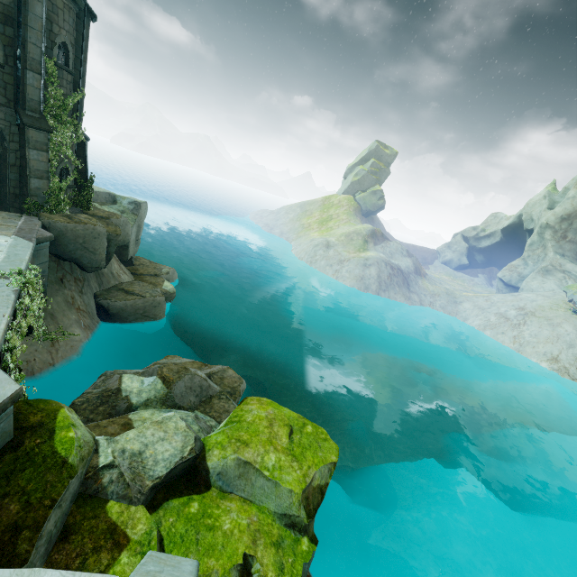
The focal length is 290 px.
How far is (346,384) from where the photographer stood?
99.7 feet

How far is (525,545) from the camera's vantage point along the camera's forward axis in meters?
11.6

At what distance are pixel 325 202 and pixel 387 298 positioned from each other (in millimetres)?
33916

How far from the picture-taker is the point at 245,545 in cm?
627

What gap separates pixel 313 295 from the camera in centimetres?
3888

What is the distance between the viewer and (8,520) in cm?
441

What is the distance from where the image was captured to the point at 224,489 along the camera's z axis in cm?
739

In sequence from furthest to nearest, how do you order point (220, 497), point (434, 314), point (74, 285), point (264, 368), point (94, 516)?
point (434, 314), point (264, 368), point (74, 285), point (220, 497), point (94, 516)

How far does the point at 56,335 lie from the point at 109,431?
702 centimetres

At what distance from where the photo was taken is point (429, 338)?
36188 mm

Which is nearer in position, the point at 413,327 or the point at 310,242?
the point at 413,327

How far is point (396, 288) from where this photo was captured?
42094 millimetres

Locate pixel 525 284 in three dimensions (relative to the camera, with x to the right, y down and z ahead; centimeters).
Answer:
(3735, -64, 4553)

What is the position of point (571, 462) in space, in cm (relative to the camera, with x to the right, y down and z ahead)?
(1979, 1222, 2020)

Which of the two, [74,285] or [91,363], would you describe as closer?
[91,363]

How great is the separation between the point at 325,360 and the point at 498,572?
70.3ft

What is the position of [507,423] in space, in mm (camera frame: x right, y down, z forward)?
(20828, 12840, 27484)

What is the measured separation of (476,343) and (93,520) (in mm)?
43913

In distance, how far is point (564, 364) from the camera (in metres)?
33.2

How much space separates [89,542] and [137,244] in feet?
72.8

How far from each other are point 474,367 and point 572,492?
53.1 feet

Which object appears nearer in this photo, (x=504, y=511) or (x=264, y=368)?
(x=504, y=511)

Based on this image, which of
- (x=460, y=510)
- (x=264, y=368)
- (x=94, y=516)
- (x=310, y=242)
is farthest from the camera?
(x=310, y=242)
